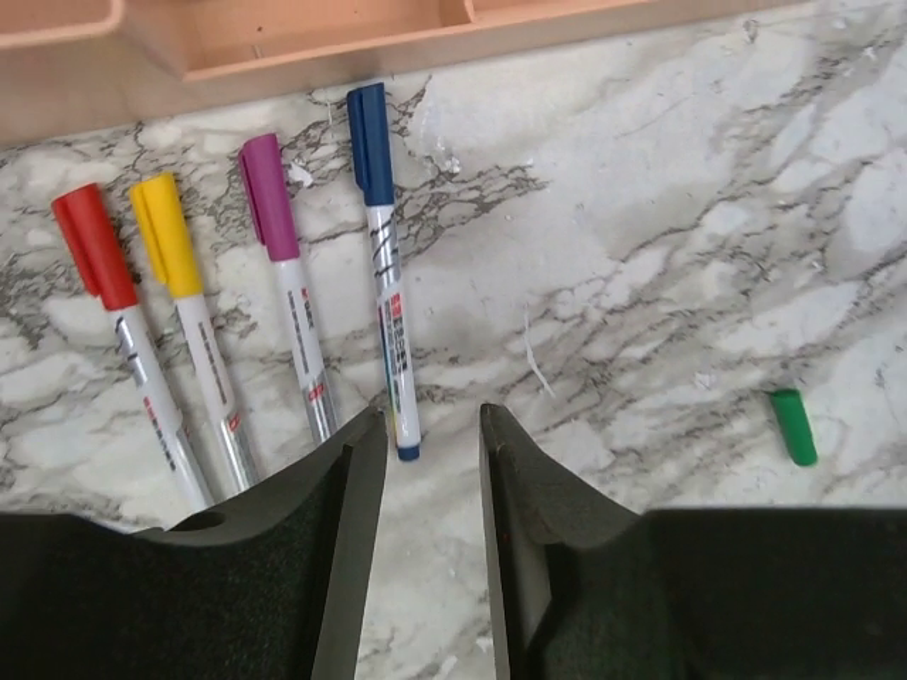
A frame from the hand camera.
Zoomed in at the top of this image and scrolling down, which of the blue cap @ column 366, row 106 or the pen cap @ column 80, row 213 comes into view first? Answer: the blue cap
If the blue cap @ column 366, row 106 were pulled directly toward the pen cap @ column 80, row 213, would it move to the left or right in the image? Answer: left
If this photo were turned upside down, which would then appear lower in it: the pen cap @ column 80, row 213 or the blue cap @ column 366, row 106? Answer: the blue cap
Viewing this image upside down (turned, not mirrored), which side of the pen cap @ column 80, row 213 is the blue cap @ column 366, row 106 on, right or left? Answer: left
